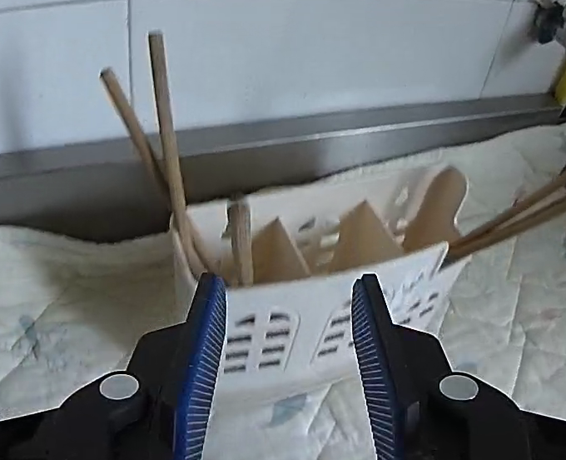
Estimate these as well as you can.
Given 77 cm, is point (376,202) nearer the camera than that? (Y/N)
Y

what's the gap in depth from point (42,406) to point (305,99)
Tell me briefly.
Close to 7.8 cm.

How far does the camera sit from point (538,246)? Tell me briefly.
49.6 cm, roughly.

